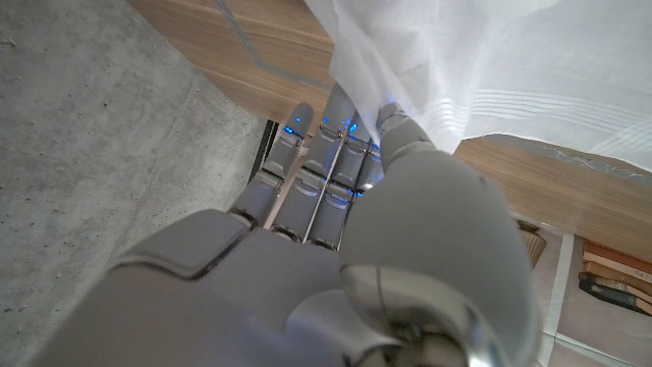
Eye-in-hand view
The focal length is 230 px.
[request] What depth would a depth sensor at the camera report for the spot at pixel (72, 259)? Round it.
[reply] That's 38 centimeters.
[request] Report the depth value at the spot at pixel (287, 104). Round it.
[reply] Somewhere near 45 centimeters.
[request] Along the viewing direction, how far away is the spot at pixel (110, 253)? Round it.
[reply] Roughly 43 centimeters.
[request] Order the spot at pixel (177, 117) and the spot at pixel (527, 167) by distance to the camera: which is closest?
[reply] The spot at pixel (527, 167) is closer to the camera.
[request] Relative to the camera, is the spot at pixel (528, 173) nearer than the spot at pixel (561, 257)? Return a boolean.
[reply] True
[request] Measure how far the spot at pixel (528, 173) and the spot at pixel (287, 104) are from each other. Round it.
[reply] 41 centimeters or so.
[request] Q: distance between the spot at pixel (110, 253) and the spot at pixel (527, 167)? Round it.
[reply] approx 71 centimeters
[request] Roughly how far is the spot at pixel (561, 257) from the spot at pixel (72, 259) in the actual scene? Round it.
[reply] They're about 89 centimeters apart.
